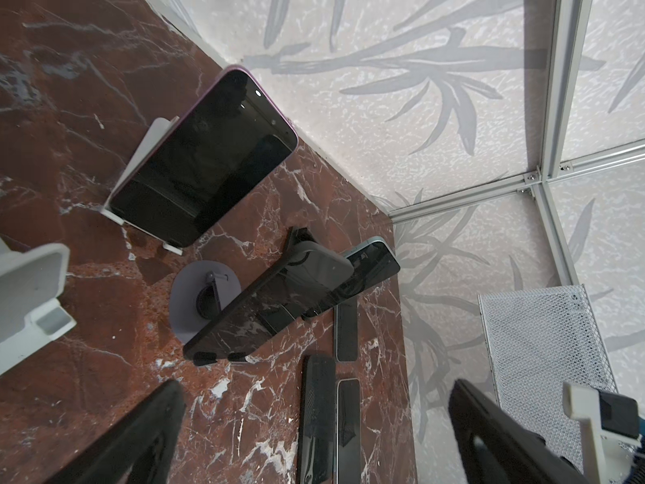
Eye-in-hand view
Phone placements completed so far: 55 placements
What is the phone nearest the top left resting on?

Stand

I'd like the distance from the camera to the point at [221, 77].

17.2cm.

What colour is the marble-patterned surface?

The marble-patterned surface is reddish brown with pale veins.

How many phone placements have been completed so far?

55 placements

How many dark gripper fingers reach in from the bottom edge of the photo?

There are two dark gripper fingers.

